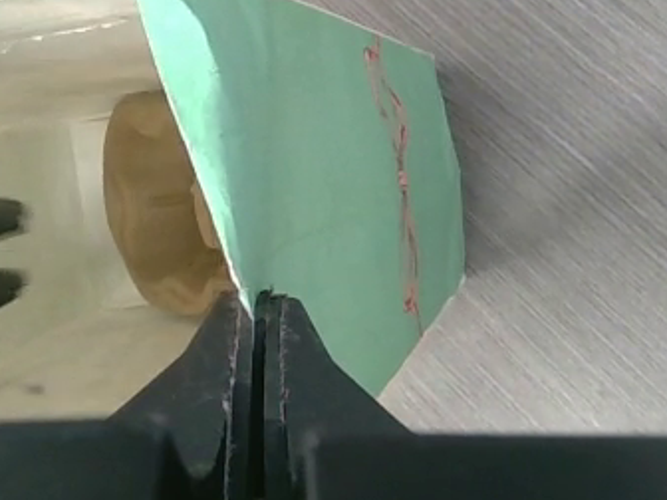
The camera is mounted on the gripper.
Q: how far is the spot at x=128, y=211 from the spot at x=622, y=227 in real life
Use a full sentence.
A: A straight line from the spot at x=622, y=227 to the spot at x=128, y=211 would be 0.229 m long.
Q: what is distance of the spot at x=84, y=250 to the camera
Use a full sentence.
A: The spot at x=84, y=250 has a depth from the camera of 0.382 m.
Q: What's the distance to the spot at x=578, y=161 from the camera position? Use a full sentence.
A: The estimated depth of the spot at x=578, y=161 from the camera is 0.367 m.
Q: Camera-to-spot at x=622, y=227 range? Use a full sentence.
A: The camera sees the spot at x=622, y=227 at a depth of 0.363 m.
